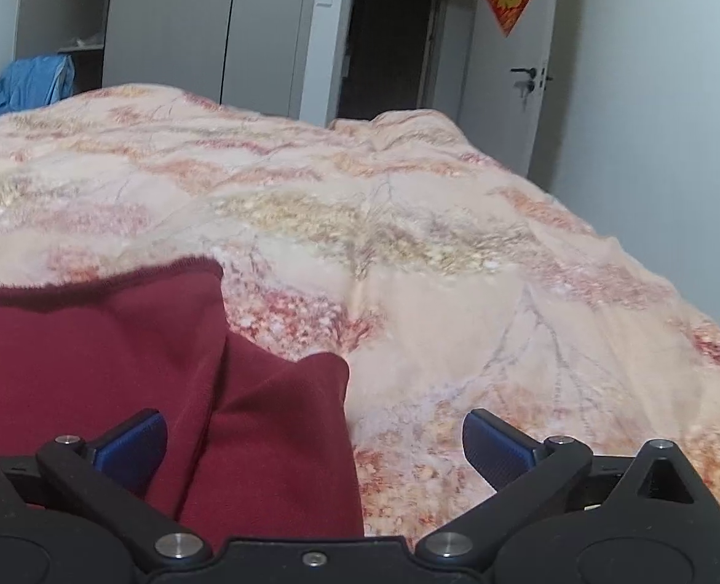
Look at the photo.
**What distance separates the surface at (597, 201) from the camera?**
1.97 m.

**I want to know how far the surface at (277, 15) is from the camera.**
2.35 m.

**distance from camera to the surface at (61, 421)?**
0.15 m.

**Between the surface at (700, 327) and the surface at (564, 94), what's closest to the camera?**
The surface at (700, 327).

**am i right that the surface at (305, 24) is further from camera than the surface at (660, 89)
Yes or no?**
Yes.

